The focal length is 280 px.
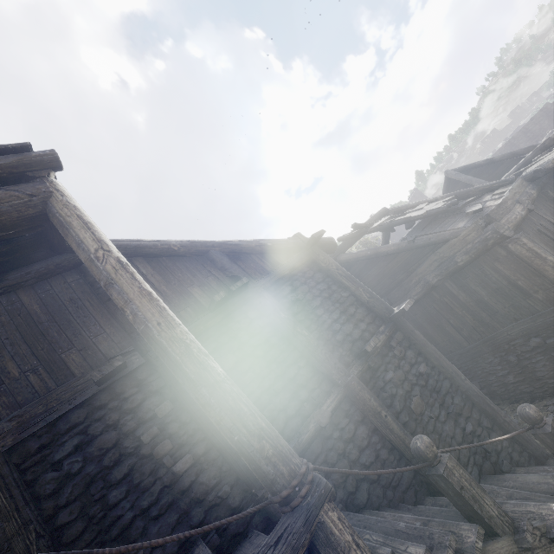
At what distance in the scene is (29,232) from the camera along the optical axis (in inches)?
184

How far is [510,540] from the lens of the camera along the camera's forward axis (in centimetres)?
298

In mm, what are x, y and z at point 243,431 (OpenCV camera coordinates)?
(-337, 1564, 2805)

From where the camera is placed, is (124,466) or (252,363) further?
(252,363)

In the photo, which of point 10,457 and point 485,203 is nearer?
point 10,457

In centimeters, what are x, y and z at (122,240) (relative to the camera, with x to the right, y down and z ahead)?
(-340, -81, 610)

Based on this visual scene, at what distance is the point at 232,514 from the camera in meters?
4.13

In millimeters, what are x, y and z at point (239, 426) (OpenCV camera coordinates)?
(-383, 1520, 2820)

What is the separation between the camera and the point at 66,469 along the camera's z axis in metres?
3.87

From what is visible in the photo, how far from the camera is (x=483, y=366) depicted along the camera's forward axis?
9.08 m

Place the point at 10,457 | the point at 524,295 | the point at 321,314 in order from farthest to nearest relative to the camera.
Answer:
the point at 524,295, the point at 321,314, the point at 10,457

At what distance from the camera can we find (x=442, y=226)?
29.7 feet

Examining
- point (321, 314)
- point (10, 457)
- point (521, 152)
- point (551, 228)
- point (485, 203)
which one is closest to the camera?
point (10, 457)

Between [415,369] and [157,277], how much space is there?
6319 millimetres

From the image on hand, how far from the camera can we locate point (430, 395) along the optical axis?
6.34 m

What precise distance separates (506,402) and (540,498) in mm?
5704

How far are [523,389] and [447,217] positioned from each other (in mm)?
5879

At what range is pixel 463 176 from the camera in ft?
58.9

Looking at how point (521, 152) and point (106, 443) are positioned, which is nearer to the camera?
point (106, 443)

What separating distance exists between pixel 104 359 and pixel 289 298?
13.0ft

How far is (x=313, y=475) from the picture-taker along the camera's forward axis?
9.23 feet

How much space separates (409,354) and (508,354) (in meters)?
4.10

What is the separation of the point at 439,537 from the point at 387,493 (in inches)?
94.3
